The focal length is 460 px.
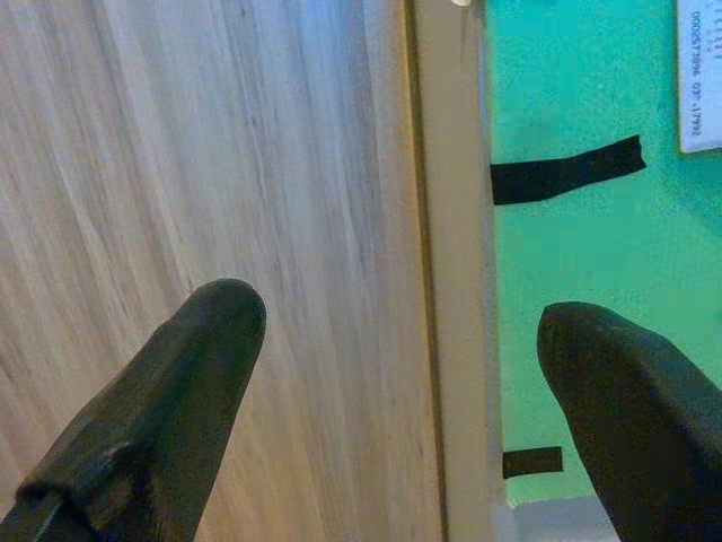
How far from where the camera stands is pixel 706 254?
0.216 m

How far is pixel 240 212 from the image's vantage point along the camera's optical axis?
0.384 m

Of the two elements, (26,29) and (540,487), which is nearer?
(540,487)

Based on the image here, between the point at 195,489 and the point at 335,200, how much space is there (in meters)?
0.323

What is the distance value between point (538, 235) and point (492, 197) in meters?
0.029

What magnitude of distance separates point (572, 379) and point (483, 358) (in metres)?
0.153

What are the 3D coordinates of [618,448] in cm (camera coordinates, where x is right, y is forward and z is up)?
(4.2, 7.6, -2.9)

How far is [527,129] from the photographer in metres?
0.201

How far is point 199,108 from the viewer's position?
14.02 inches

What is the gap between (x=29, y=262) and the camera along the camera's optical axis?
0.404 metres

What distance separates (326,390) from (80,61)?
34.2 cm

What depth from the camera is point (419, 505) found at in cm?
49.2

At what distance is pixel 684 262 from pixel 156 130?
36.5 cm

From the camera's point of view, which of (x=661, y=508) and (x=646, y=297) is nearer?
(x=661, y=508)

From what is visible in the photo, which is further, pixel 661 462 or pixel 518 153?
pixel 518 153

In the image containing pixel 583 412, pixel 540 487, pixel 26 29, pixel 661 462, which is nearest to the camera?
pixel 661 462

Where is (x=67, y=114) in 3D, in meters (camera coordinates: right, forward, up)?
(-0.234, 0.359, 0.125)

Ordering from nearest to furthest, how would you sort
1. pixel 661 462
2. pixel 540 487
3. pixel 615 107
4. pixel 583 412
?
pixel 661 462, pixel 583 412, pixel 615 107, pixel 540 487

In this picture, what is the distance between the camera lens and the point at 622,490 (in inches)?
2.96

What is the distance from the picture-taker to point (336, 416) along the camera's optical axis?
0.456 meters

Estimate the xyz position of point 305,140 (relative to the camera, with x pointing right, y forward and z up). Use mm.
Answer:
(-47, 364, 105)

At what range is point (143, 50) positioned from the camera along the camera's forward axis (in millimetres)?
342

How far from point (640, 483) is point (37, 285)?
479 mm
